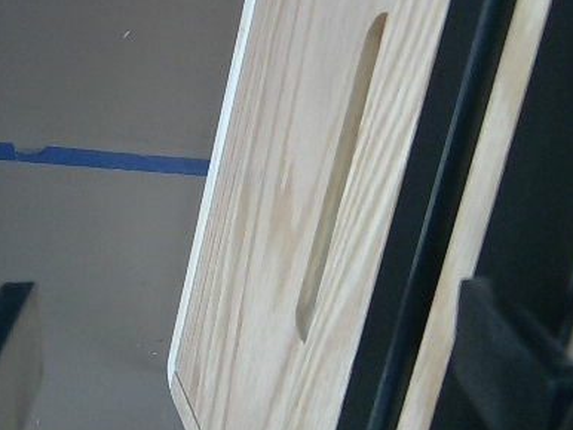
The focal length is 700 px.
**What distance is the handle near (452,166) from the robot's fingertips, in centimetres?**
6 cm

